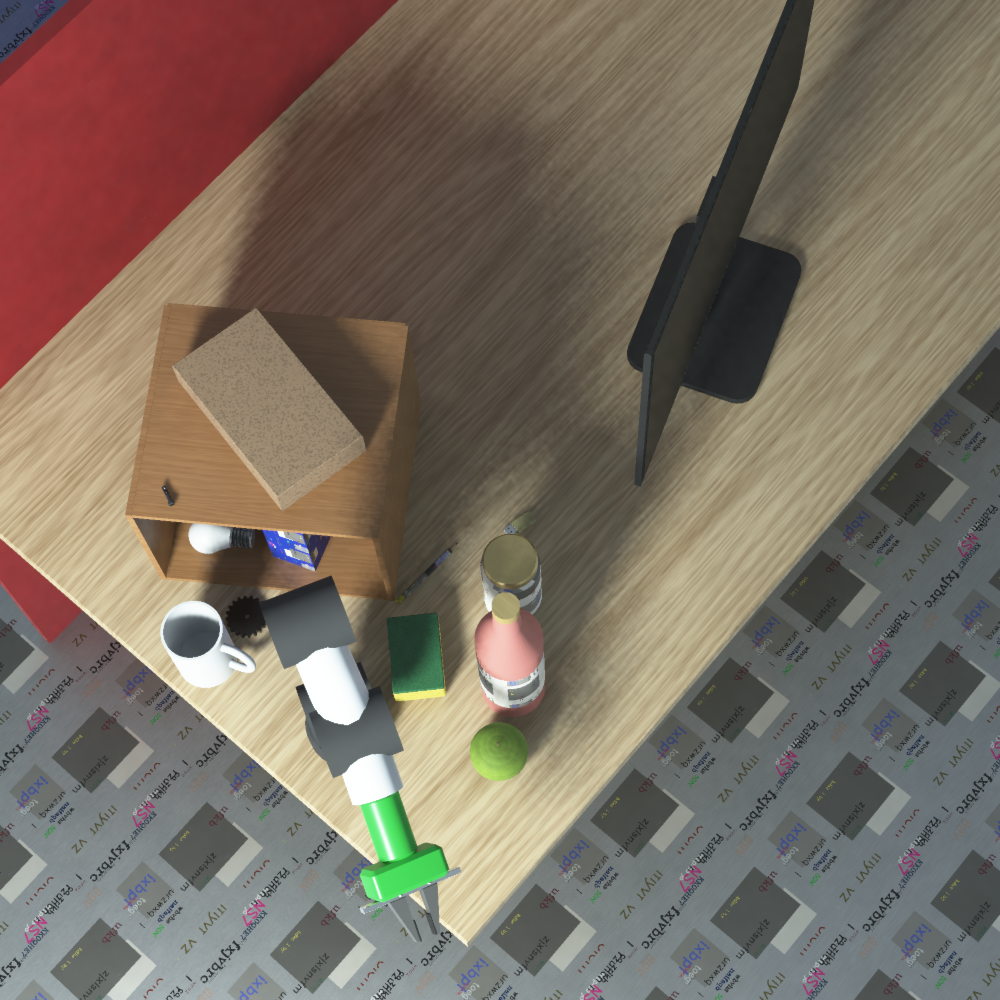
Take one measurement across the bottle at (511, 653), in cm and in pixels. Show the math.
Actual span ≈ 7.3 cm
Edge pixels: (476, 657), (543, 651)
Apparent span = sqrt((543 - 476)^2 + (657 - 651)^2) = 67 px
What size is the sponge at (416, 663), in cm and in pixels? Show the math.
Actual span ≈ 9.8 cm
Edge pixels: (412, 615), (420, 698)
Apparent span = sqrt((420 - 412)^2 + (698 - 615)^2) = 83 px
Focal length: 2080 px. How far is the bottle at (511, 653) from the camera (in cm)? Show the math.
Depth = focal length * actual span / apparent span = 2080 * 7.3 / 67 = 226.6 cm
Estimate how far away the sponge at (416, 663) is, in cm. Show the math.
Depth = focal length * actual span / apparent span = 2080 * 9.8 / 83 = 245.6 cm
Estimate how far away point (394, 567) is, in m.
2.468
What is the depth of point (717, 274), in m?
2.453
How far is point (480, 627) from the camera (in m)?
2.274
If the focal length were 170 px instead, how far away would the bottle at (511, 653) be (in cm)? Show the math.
Depth = focal length * actual span / apparent span = 170 * 7.3 / 67 = 18.5 cm
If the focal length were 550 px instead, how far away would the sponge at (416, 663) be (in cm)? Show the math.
Depth = focal length * actual span / apparent span = 550 * 9.8 / 83 = 64.9 cm
